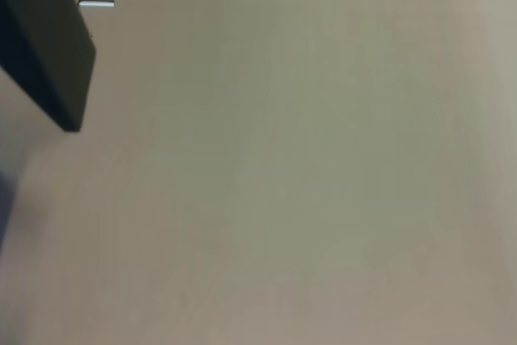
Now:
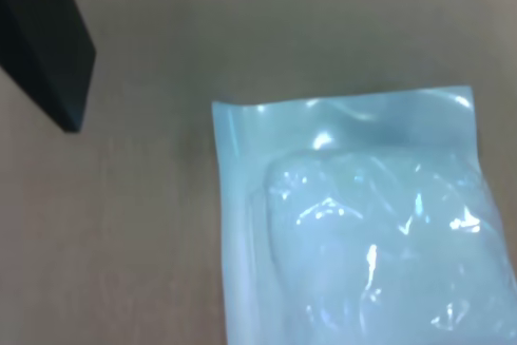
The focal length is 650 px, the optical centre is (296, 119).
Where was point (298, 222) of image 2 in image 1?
out of view
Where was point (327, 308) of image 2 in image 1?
out of view
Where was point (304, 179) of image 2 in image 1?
out of view
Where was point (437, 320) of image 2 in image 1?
out of view
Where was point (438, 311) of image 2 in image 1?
out of view
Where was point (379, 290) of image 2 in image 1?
out of view
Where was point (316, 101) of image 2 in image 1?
out of view
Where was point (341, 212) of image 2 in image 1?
out of view
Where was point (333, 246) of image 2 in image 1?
out of view
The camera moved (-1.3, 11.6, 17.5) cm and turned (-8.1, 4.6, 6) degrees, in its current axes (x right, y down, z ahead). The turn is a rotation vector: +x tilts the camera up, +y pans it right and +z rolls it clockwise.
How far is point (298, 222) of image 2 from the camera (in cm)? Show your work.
Same point in image 1: out of view, so can't triangulate
Estimated depth ≈ 13.4 cm
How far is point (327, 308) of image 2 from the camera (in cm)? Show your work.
Same point in image 1: out of view, so can't triangulate
Estimated depth ≈ 12.6 cm
